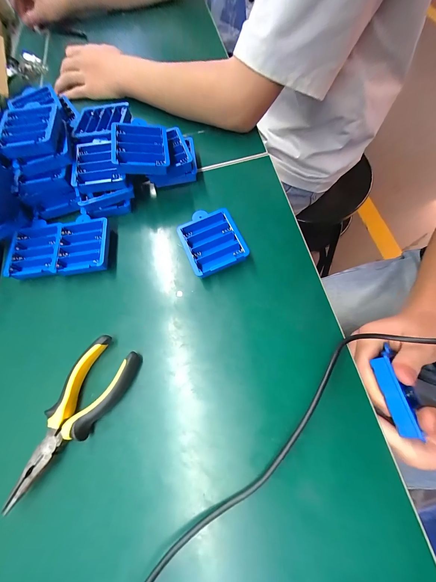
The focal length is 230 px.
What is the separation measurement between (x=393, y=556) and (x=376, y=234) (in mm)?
1301

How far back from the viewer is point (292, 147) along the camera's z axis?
0.466 meters

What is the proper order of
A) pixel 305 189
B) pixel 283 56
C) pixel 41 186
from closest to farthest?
pixel 283 56 < pixel 41 186 < pixel 305 189

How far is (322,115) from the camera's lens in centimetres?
38.1

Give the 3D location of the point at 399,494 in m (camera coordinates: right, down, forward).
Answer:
(0.146, 0.163, 0.183)

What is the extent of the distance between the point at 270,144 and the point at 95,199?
0.383 meters

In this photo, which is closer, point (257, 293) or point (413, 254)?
point (257, 293)

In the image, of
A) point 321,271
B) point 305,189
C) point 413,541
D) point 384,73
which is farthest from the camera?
point 321,271

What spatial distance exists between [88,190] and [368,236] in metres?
1.297

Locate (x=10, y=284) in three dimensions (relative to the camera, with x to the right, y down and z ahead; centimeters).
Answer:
(-25.5, -0.9, 28.0)

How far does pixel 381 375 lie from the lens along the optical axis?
20.7 cm

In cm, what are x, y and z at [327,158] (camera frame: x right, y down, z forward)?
(22.0, -26.4, 45.5)

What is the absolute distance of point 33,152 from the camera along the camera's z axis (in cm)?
25.5

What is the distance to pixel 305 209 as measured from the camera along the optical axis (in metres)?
0.580

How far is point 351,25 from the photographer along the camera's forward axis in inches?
9.89

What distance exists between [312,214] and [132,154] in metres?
0.476

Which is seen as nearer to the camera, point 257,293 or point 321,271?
point 257,293

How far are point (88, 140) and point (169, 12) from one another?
1.178 ft

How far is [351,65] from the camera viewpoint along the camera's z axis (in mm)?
304

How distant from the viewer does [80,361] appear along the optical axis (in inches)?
8.85

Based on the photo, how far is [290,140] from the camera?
1.514 ft

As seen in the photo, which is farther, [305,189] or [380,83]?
[305,189]

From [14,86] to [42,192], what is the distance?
1.210 feet
